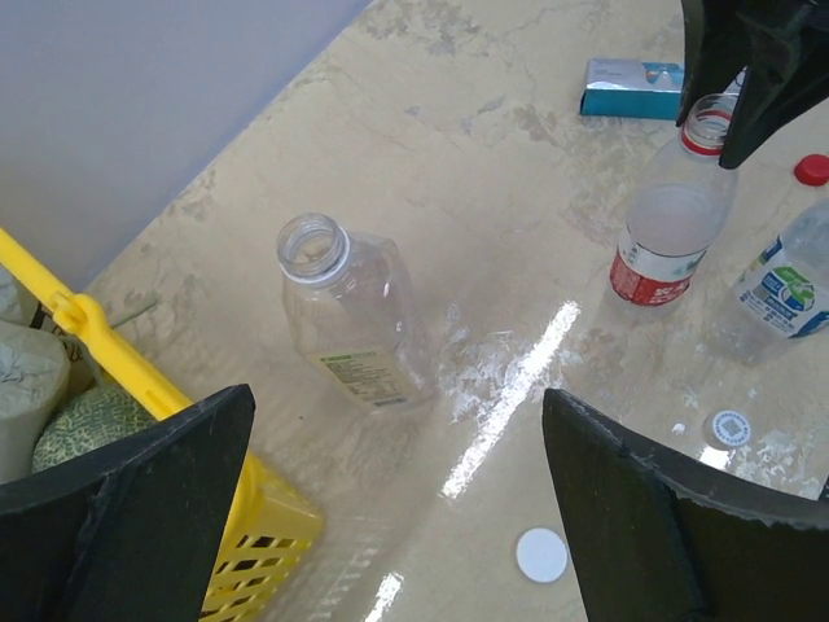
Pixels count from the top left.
Q: Move the red cap located at (x=807, y=169), not the camera: which way, horizontally, gets it centred in the image?
A: Left
Q: is a 1 inch opening between the fingers wide enough for the bottle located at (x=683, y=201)?
A: No
Q: Answer farther or closer: relative to the camera, which way must the red cap located at (x=807, y=169) move to reach the bottle?
A: Closer
